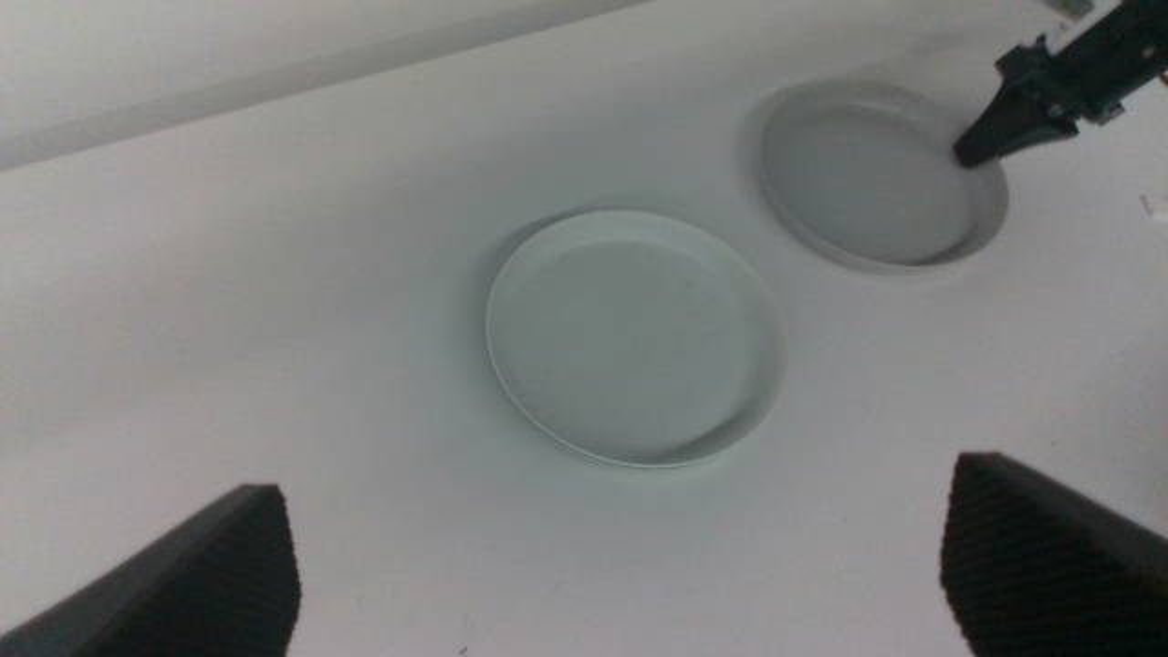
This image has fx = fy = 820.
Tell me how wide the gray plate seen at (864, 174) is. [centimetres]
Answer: 18.9 cm
